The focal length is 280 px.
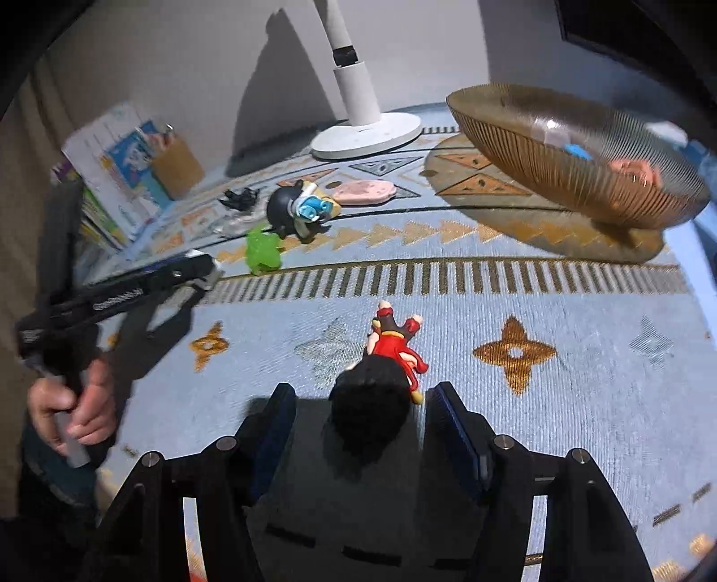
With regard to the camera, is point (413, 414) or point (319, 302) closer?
point (413, 414)

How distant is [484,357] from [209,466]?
125mm

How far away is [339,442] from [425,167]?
0.844 feet

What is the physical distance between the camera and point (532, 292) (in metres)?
0.138

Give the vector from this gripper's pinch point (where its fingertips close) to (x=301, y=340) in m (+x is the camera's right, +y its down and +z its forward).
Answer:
(-0.037, -0.023, 0.033)

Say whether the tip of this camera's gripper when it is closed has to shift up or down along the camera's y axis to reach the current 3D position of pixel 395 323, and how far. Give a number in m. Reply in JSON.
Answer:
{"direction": "up", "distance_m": 0.034}

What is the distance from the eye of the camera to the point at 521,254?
0.156m

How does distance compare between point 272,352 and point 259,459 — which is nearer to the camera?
point 259,459

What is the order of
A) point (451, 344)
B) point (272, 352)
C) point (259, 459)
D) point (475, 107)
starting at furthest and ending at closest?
point (475, 107) → point (272, 352) → point (451, 344) → point (259, 459)

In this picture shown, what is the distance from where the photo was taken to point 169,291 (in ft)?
0.805

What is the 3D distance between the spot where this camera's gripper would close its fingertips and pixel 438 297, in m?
0.069

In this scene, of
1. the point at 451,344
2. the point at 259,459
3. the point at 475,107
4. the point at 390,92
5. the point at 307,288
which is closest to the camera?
the point at 259,459

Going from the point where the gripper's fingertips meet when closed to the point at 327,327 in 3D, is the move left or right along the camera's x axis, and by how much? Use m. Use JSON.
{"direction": "left", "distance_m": 0.021}

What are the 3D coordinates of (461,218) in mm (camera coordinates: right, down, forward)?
(75, -74, 188)

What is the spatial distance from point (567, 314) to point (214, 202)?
44.7cm

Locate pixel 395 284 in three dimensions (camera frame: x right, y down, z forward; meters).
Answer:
(0.021, -0.020, 0.168)

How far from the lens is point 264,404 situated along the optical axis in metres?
0.144

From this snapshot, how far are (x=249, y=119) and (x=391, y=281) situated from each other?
1.573ft

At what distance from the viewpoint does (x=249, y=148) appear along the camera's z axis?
1.478 feet

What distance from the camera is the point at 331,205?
19.8 cm

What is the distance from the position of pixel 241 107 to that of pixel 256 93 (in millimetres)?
44

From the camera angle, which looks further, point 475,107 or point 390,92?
point 390,92

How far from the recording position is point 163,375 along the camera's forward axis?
179mm

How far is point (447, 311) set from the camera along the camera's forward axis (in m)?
0.148

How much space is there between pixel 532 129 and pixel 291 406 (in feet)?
1.118

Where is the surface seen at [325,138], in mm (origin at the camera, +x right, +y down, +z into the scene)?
(-51, -256, 333)

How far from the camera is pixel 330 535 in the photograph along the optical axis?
0.096 meters
